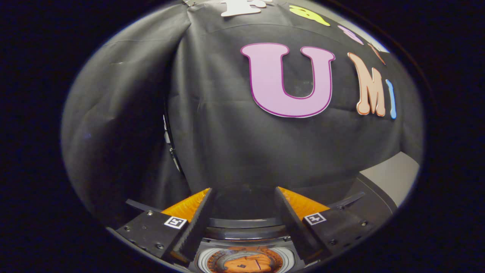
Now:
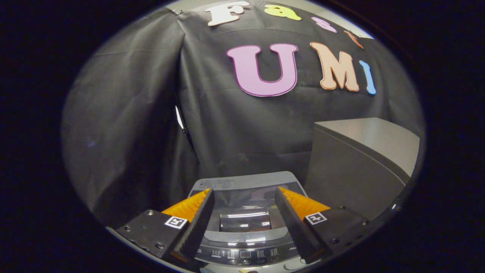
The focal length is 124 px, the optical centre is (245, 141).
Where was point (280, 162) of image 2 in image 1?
hidden
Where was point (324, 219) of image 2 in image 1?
on the gripper
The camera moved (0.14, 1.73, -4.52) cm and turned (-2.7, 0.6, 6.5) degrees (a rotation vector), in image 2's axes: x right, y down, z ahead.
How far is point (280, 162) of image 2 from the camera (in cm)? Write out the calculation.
Match in image 1: hidden, so can't triangulate
Estimated depth ≈ 43.7 cm
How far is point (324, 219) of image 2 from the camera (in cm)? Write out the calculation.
Match in image 1: it moves with the camera, so can't triangulate
Estimated depth ≈ 5.6 cm
